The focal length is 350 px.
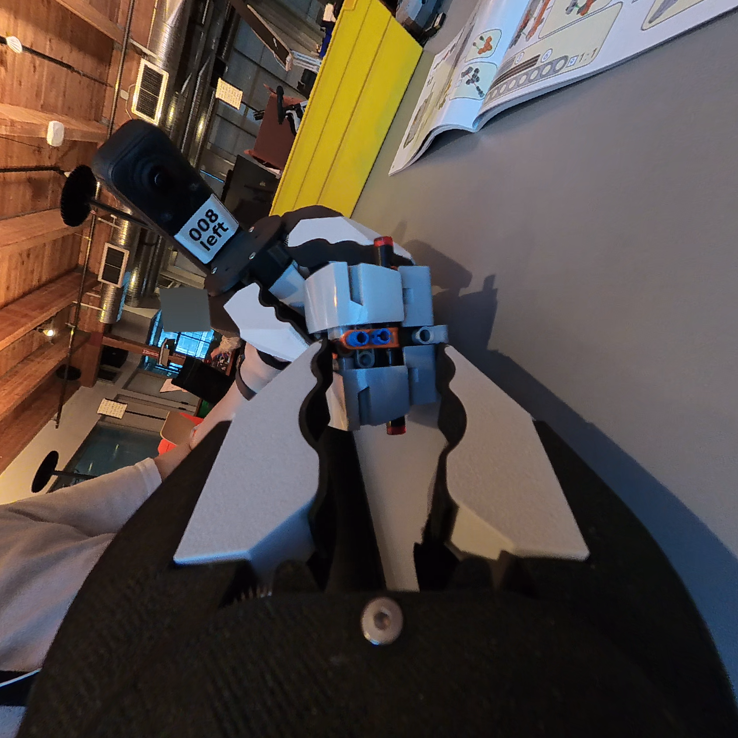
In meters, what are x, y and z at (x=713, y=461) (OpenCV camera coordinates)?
(0.079, 0.022, 0.075)

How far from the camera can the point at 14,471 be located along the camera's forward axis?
16.056ft

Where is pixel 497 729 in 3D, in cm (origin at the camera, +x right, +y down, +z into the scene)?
(1.5, 4.2, 3.9)

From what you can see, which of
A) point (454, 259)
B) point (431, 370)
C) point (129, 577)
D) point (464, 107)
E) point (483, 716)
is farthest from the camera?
point (464, 107)

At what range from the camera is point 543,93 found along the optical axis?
18.3 cm

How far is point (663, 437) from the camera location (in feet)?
0.281

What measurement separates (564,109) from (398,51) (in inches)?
15.07

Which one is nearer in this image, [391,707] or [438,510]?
[391,707]

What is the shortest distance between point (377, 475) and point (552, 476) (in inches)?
5.84

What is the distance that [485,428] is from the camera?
0.088 meters

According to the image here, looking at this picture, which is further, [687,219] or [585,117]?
[585,117]

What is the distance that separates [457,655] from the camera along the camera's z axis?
0.148 feet

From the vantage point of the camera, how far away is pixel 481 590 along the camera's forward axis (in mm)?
54

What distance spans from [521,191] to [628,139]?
2.03 inches

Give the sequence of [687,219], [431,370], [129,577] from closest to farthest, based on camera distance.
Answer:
1. [129,577]
2. [687,219]
3. [431,370]

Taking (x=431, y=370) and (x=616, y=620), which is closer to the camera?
(x=616, y=620)

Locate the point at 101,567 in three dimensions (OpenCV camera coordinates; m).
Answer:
(-0.045, 0.034, 0.063)

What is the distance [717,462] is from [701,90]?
11.5 centimetres

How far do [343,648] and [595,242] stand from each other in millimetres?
142

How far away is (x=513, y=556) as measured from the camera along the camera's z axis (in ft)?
0.198

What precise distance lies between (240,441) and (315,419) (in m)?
0.022

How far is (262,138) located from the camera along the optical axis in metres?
2.460

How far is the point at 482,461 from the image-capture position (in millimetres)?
79
